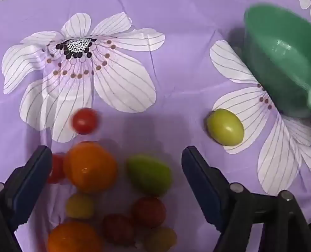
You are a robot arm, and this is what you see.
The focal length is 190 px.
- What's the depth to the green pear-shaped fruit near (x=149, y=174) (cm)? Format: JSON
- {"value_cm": 15.9}
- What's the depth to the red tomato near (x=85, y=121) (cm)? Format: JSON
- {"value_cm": 18.4}
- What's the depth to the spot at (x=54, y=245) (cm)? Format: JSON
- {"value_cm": 11.0}
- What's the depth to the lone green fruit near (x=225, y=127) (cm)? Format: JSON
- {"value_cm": 19.6}
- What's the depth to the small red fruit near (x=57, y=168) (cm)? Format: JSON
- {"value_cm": 15.2}
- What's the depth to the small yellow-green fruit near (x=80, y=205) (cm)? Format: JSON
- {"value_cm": 14.2}
